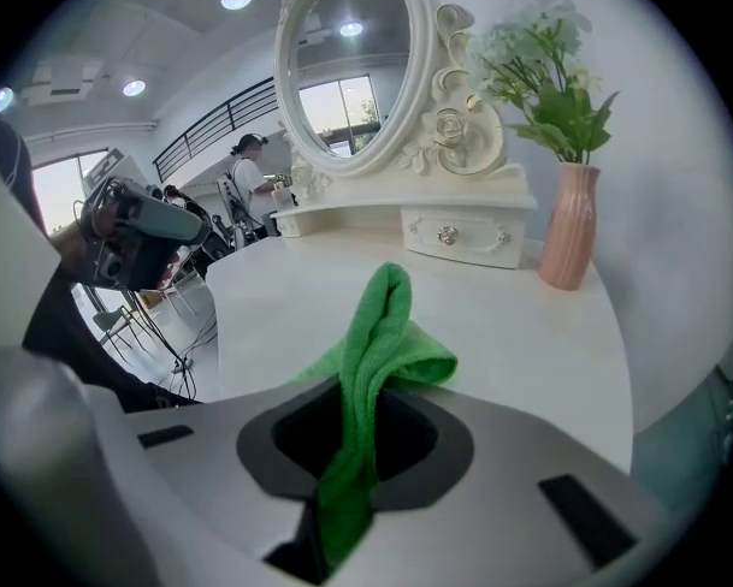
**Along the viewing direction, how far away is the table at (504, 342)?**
Its depth is about 12.2 cm.

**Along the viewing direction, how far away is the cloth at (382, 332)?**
Its depth is about 9.7 cm.

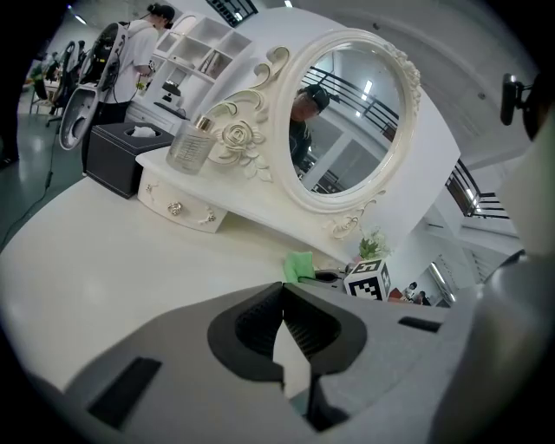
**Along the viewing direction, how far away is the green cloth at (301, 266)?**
Its depth is about 31.3 cm.

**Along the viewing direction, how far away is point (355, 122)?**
Its depth is about 221.2 cm.

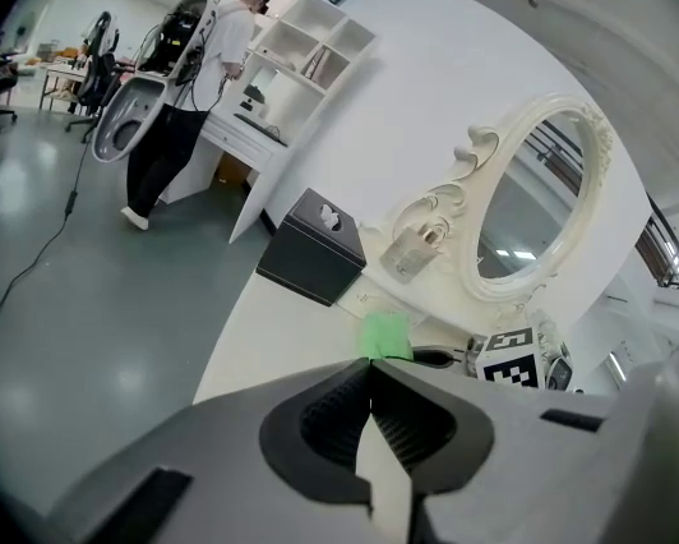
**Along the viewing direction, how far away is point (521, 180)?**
Its depth is about 191.8 cm.

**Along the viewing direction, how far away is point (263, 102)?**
Its depth is about 184.0 cm.

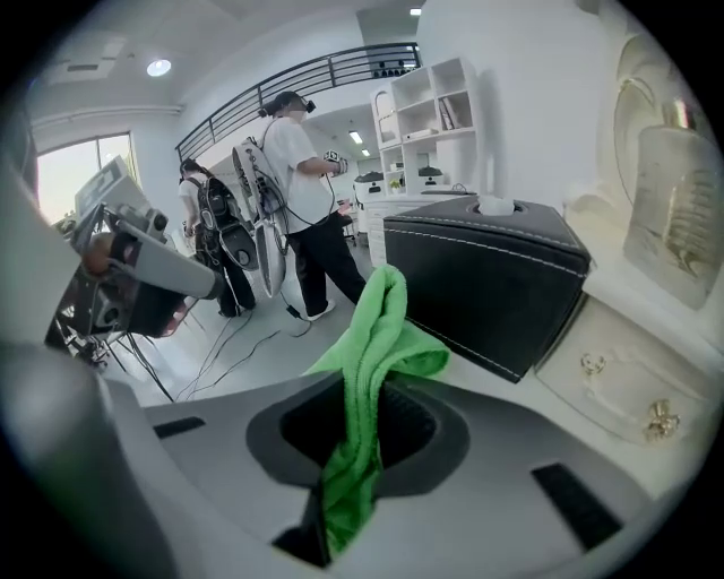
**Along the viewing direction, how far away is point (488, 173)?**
Its depth is about 104.9 cm.

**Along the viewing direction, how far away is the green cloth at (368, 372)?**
Its depth is about 8.6 cm.

